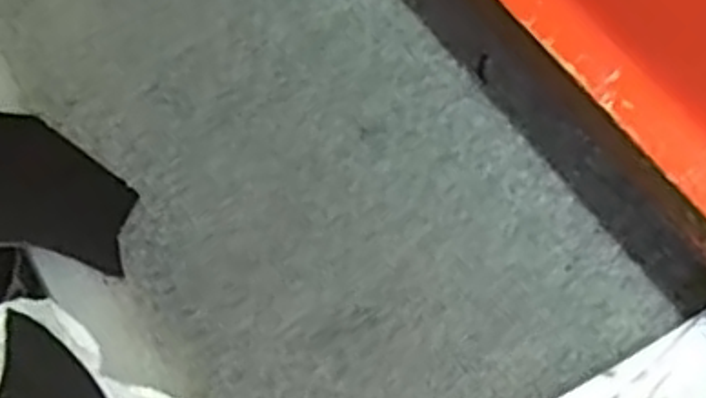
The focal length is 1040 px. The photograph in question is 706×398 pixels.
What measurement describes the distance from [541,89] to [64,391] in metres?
0.297

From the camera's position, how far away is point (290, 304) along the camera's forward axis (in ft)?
1.590

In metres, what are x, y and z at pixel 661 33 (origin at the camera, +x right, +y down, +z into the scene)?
(0.136, -0.073, 0.465)

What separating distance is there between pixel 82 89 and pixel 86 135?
33 mm

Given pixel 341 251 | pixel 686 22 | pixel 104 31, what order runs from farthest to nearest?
pixel 104 31 > pixel 341 251 > pixel 686 22

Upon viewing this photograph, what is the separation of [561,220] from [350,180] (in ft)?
0.352

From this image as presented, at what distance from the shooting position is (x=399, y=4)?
59.1 cm

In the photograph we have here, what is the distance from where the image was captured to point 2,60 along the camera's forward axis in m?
0.540

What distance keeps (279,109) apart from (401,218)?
0.090m

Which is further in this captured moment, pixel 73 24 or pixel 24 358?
pixel 73 24

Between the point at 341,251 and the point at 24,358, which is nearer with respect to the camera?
the point at 24,358

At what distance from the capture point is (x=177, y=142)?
52.9 cm

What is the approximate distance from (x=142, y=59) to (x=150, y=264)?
0.416ft

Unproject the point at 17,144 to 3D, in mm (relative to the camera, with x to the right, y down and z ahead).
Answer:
(-169, -27, 511)

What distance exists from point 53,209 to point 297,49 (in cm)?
16.7

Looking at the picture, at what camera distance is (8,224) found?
470 mm

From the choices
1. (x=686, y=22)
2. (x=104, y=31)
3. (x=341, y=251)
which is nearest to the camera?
(x=686, y=22)

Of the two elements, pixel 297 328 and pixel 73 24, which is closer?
pixel 297 328

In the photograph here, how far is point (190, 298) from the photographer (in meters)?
0.481

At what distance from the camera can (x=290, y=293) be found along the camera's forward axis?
1.599 ft

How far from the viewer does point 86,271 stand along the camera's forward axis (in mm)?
475

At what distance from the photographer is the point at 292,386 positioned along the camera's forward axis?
1.517 feet

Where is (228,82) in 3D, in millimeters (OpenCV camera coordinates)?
(-67, -63, 555)
